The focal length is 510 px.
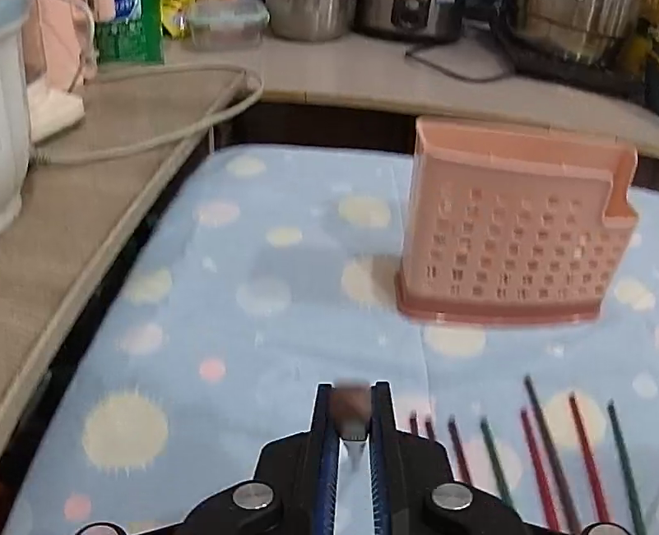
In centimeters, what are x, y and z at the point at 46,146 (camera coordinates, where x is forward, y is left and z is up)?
(48.8, 31.5, 13.3)

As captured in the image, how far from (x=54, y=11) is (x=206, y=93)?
0.247 m

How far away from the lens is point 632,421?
0.322 metres

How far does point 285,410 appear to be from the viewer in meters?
0.334

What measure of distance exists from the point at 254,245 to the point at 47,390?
0.229 meters

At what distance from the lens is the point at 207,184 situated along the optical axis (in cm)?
55.3

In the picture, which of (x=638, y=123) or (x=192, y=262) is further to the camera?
(x=638, y=123)

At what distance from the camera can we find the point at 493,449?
1.019ft

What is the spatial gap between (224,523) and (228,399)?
0.281m

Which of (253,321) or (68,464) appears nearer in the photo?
(68,464)

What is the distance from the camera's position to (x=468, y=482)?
0.288 meters

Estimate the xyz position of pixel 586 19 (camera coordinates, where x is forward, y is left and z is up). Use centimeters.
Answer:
(75.1, -46.0, 45.2)

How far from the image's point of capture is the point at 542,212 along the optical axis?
332 millimetres

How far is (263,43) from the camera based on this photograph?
0.890 m

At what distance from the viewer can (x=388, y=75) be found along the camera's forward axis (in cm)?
77.6

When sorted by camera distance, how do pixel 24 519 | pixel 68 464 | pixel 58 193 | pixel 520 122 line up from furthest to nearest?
pixel 520 122 → pixel 58 193 → pixel 68 464 → pixel 24 519

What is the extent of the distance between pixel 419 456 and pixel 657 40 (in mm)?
989

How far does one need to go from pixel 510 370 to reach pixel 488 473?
9.5 cm

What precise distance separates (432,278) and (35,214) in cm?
34.1

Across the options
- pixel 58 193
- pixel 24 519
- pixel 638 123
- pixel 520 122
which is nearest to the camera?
pixel 24 519

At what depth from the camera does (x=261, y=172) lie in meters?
0.579

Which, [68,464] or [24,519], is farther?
[68,464]

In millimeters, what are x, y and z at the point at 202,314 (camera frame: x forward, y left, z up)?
(399, 102, -38)
